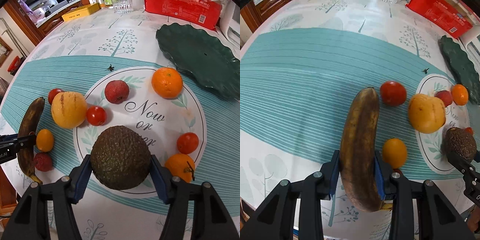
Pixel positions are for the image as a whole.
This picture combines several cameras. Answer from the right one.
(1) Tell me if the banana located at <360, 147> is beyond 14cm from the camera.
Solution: no
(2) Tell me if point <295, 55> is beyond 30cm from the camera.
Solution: no
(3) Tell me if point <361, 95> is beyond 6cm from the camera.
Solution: yes
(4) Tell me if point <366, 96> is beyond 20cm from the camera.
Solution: no
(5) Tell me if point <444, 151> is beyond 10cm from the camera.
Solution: yes
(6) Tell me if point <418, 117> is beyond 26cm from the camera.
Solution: no
